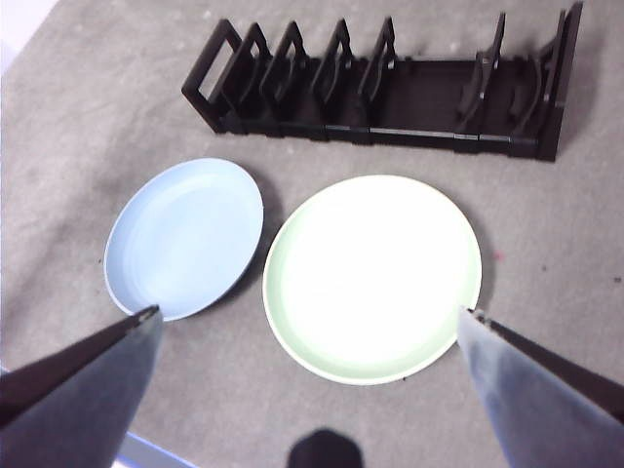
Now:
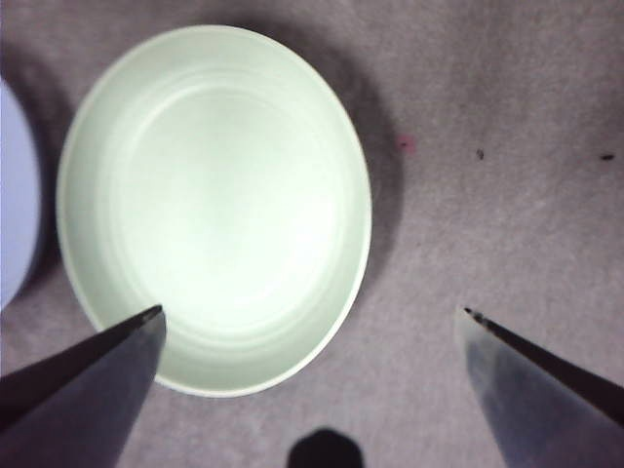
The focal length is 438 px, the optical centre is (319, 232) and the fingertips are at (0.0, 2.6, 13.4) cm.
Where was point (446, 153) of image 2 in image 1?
[523, 265]
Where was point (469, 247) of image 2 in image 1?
[535, 318]
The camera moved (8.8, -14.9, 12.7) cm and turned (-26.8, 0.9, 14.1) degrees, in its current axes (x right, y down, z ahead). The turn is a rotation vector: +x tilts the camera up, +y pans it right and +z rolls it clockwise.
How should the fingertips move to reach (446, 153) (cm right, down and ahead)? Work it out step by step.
In image 1: (523, 265)
Lens distortion: small
Corrected for the turn = (523, 265) rotated by (26.8, -0.9, -14.1) degrees = (511, -5)
Shift in y = -5 - 153 = -158 px
Pixels from centre = -5 - 232 = -237 px
Depth = (focal length * move down - pixels from centre * move ahead) / shift = (438 * (-14.9) - (-237) * 12.7) / (-158) = (-6526.2 - (-3009.9)) / (-158) = -3516.3 / (-158) = 22.3 cm
Right of the camera = (x - centre x) * depth / focal length = (446 - 319) * 22.3 / 438 = 6.5 cm
Down from the camera = (y - centre y) * depth / focal length = (153 - 232) * 22.3 / 438 = -4.0 cm
Offset = (right, down, depth) - fingertips = (6.5, -4.0, 22.3) - (0.0, 2.6, 13.4) = (6.5, -6.6, 8.9) cm
Between the fingers? no
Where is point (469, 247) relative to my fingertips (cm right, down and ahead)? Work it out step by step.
In image 1: (535, 318)
Lens distortion: small
Corrected for the turn = (535, 318) rotated by (26.8, -0.9, -14.1) degrees = (525, 53)
Shift in y = 53 - 247 = -194 px
Pixels from centre = 53 - 232 = -179 px
Depth = (focal length * move down - pixels from centre * move ahead) / shift = (438 * (-14.9) - (-179) * 12.7) / (-194) = (-6526.2 - (-2273.3)) / (-194) = -4252.9 / (-194) = 21.9 cm
Right of the camera = (x - centre x) * depth / focal length = (469 - 319) * 21.9 / 438 = 7.5 cm
Down from the camera = (y - centre y) * depth / focal length = (247 - 232) * 21.9 / 438 = 0.8 cm
Offset = (right, down, depth) - fingertips = (7.5, 0.8, 21.9) - (0.0, 2.6, 13.4) = (7.5, -1.8, 8.5) cm
Between the fingers? no
